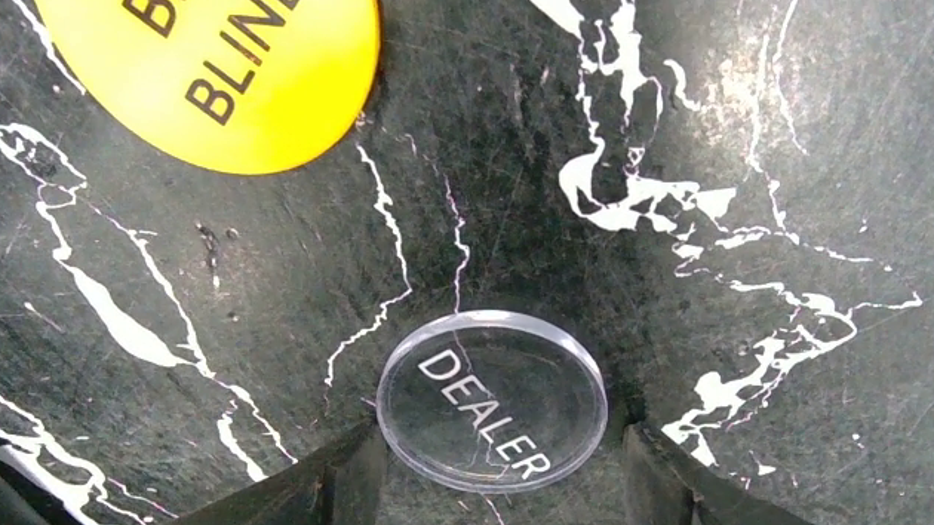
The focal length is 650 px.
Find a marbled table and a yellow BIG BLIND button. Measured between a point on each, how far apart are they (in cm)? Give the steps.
Marbled table: pixel (868, 218), depth ≈ 11.7 cm
Yellow BIG BLIND button: pixel (208, 64), depth ≈ 9.7 cm
Gap across the image ≈ 11.3 cm
Depth gap = 11.7 - 9.7 = 2.0 cm
Distance = √(gap across the image² + depth gap²) = √(11.3² + 2.0²) = 11.5 cm
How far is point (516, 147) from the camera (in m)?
0.109
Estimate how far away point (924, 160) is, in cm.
11.0
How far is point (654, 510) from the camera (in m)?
0.117
